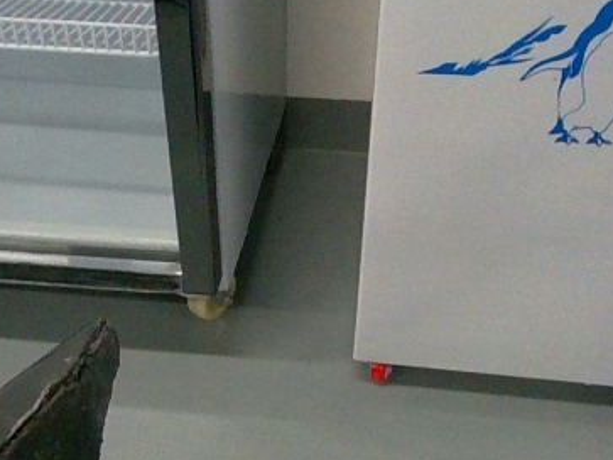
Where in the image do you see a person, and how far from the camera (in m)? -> The camera can't see the person from here.
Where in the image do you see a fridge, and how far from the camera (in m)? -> (595, 129), 0.536 m
